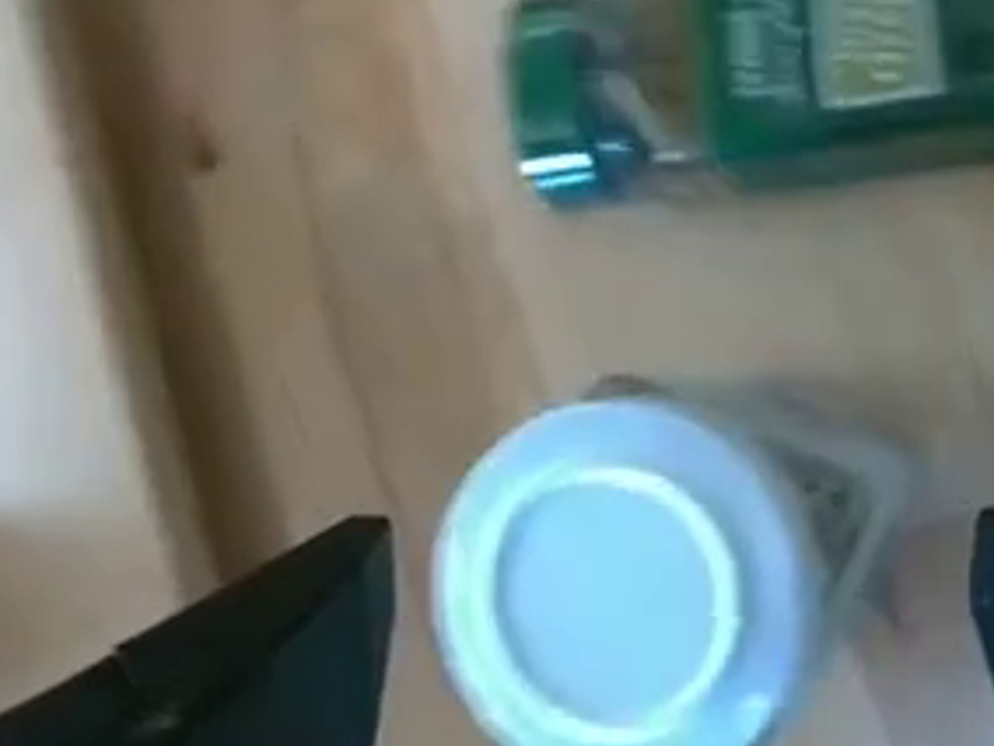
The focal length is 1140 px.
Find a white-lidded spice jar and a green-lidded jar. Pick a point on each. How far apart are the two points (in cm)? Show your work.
White-lidded spice jar: at (673, 520), depth ~ 12.7 cm
Green-lidded jar: at (894, 29), depth ~ 18.2 cm
Gap in the image plane ~ 8.1 cm
Depth gap = 18.2 - 12.7 = 5.5 cm
Straight-line distance = sqrt(gap in the image plane**2 + depth gap**2) = sqrt(8.1**2 + 5.5**2) = 9.8 cm
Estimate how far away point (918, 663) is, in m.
0.22
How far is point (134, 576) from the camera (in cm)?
23.4
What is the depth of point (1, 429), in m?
0.25
